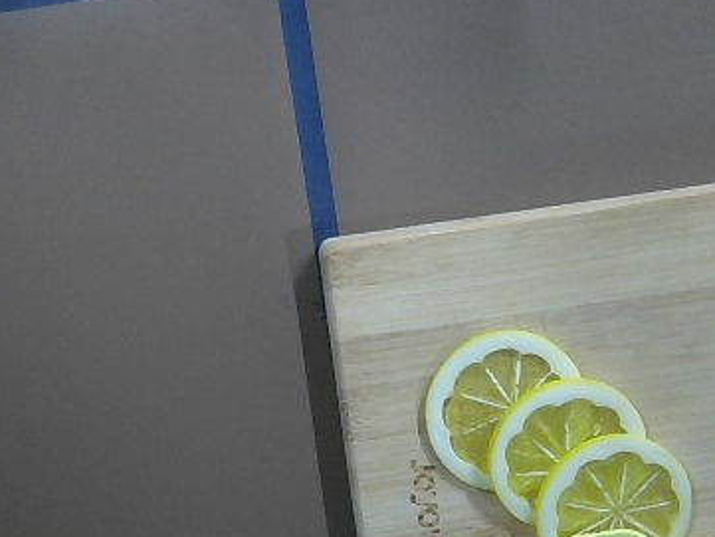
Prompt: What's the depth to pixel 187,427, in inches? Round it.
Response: ~14 inches

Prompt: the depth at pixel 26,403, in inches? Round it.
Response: ~14 inches

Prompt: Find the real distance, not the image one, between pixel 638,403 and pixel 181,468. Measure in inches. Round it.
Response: ~7 inches

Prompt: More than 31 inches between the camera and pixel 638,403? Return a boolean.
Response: false

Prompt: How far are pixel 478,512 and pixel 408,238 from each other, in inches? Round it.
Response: ~4 inches

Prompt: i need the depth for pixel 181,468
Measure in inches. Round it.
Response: ~14 inches

